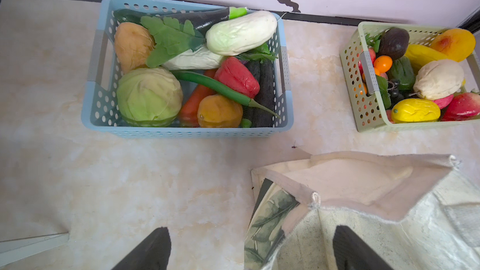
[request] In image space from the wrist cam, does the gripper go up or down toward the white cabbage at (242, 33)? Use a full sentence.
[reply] Judging by the wrist camera, the tool tip reaches alignment with the white cabbage at (242, 33) by moving up.
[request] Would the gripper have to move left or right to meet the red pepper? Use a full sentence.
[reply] To grasp the red pepper, the jaws have to slide left.
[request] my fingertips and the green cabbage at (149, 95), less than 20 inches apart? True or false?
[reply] true
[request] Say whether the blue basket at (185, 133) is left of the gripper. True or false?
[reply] true
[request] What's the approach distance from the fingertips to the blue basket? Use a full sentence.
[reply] The axial distance from the jaws to the blue basket is 8 inches.
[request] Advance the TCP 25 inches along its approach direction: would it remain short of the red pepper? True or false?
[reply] false
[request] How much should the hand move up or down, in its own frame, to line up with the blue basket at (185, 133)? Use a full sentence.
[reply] The TCP, moving up or down in the tool frame to center on the blue basket at (185, 133), needs to go 2 inches down.
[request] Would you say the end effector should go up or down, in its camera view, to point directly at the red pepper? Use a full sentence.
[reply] To be aimed dead at the red pepper, I should move in my camera view up.
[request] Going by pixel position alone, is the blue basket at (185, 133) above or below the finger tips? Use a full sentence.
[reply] The blue basket at (185, 133) appears above the finger tips in the photo.
